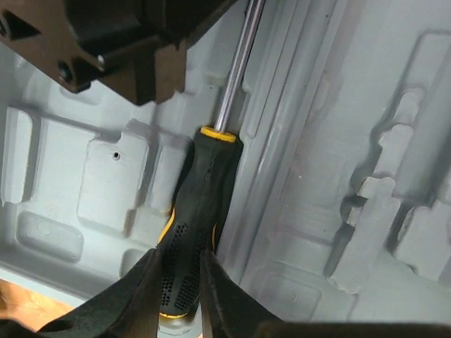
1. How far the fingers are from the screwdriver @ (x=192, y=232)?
1.4 cm
